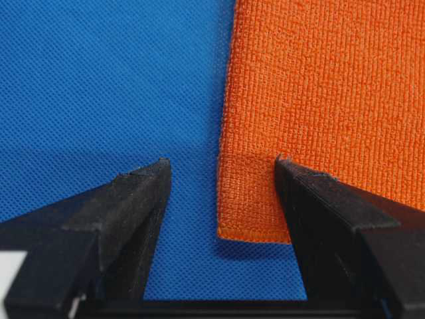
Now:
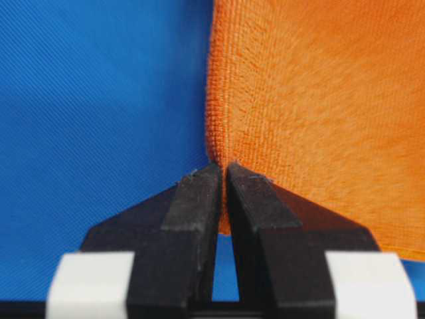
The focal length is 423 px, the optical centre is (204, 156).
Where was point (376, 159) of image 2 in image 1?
out of view
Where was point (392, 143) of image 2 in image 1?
out of view
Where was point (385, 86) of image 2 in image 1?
out of view
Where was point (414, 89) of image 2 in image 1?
out of view
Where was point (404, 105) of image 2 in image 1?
out of view
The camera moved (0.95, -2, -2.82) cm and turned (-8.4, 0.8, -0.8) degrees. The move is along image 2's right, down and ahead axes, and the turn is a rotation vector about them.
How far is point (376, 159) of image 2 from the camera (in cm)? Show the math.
Match in image 1: out of view, so can't triangulate
Depth ≈ 18.9 cm
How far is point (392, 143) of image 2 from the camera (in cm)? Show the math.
Match in image 1: out of view, so can't triangulate
Depth ≈ 18.9 cm
